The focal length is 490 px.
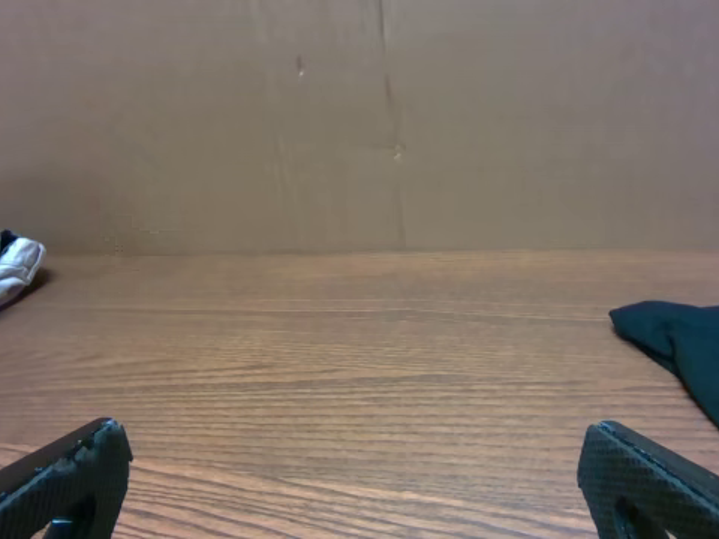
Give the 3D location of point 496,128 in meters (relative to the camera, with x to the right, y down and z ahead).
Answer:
(0.154, -0.159, 0.546)

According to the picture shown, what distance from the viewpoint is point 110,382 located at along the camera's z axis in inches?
17.64

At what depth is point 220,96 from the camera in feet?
1.944

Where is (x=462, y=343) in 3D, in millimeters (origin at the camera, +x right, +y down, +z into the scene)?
(93, 67, 442)

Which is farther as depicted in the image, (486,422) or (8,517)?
(486,422)

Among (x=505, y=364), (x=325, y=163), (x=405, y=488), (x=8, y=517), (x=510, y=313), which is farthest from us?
(x=325, y=163)

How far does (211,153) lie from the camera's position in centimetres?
63.3

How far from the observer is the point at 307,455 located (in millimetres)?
343

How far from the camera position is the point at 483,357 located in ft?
1.388

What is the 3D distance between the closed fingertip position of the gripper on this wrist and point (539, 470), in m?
0.263

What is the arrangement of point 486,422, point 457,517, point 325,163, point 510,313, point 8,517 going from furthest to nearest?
point 325,163, point 510,313, point 486,422, point 457,517, point 8,517

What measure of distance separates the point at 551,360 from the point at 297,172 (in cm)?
37.9

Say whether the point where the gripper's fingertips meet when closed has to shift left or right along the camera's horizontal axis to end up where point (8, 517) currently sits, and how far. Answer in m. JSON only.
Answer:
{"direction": "left", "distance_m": 0.045}

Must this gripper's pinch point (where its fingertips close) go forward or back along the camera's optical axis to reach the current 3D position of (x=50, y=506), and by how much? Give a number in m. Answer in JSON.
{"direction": "back", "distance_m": 0.024}

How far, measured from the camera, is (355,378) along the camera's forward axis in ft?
1.365

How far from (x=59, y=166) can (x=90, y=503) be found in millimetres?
749

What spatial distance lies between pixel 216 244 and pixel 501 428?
0.495m

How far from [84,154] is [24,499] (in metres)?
0.725

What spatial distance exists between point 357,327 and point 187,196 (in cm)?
34.0

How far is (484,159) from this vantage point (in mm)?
565

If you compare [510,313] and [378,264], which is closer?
[510,313]

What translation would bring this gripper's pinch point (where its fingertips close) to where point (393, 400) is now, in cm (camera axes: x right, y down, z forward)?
(2.8, 6.9, 29.1)

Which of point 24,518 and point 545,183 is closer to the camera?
point 24,518

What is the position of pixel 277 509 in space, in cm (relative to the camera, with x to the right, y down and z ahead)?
(-5.1, 15.1, 30.4)

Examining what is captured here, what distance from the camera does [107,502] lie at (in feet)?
0.286

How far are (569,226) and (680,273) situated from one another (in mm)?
124

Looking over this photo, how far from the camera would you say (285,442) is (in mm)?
356
